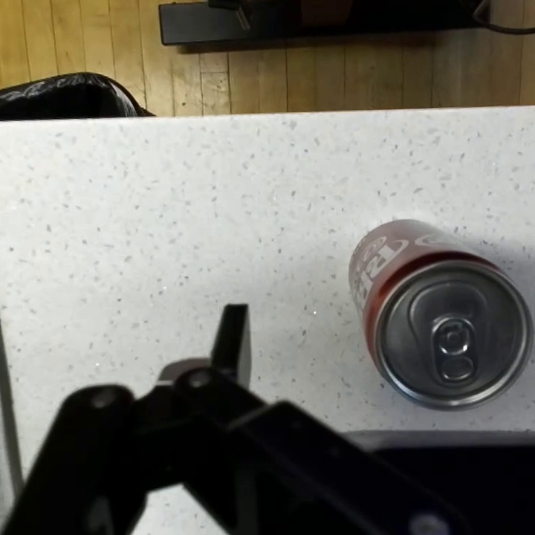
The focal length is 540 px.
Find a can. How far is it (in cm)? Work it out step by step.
Pixel: (439, 302)
Opposite edges: (378, 369), (488, 260)
Span in pixels = √((488 - 378)² + (369 - 260)²) = 155 px
True span ≈ 5.6 cm
Distance = focal length × true span / span in pixels = 540 × 5.6 / 155 = 19.5 cm
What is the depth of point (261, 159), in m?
0.289
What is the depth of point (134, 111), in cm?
67.2
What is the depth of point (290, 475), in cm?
8.3
